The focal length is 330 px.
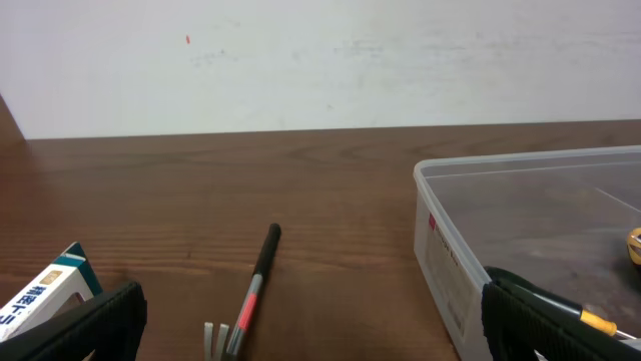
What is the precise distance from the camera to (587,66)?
21.25 inches

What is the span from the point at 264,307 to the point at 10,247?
1.031ft

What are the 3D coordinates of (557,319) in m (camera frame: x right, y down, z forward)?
(0.047, 0.028, 0.064)

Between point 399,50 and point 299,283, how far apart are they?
1.327ft

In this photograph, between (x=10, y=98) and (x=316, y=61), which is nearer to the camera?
(x=316, y=61)

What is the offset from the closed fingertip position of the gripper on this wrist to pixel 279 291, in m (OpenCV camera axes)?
(-0.039, 0.070, 0.212)

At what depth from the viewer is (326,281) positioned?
12.44 inches

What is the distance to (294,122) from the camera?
595 mm

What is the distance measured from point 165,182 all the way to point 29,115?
1.147 ft

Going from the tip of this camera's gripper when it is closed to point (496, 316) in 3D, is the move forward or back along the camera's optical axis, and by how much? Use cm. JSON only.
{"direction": "back", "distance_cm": 2.2}

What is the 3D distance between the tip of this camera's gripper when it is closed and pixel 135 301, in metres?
0.049

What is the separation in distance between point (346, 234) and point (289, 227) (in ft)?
0.218

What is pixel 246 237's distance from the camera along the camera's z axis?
373 mm

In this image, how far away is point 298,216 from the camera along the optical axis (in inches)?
15.79

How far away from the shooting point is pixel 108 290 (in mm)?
312

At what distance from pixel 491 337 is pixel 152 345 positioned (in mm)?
86

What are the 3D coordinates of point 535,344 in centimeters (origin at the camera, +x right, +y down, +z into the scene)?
(4.0, 3.1, 6.0)

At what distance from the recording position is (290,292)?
1.003 feet

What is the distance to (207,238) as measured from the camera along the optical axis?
37.3cm

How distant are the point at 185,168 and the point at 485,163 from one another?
0.418m

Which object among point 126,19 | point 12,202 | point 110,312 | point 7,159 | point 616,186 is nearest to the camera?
point 110,312

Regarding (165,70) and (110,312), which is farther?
(165,70)

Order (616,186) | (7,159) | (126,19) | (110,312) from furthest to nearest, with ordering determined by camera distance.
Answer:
(7,159)
(126,19)
(616,186)
(110,312)

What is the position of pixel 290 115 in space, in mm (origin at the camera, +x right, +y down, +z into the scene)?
(-57, -118, 588)

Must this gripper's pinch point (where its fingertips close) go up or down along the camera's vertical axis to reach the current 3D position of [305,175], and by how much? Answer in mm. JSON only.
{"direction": "up", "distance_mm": 42}

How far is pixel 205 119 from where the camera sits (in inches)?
23.35

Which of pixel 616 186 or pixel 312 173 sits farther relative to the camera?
pixel 312 173
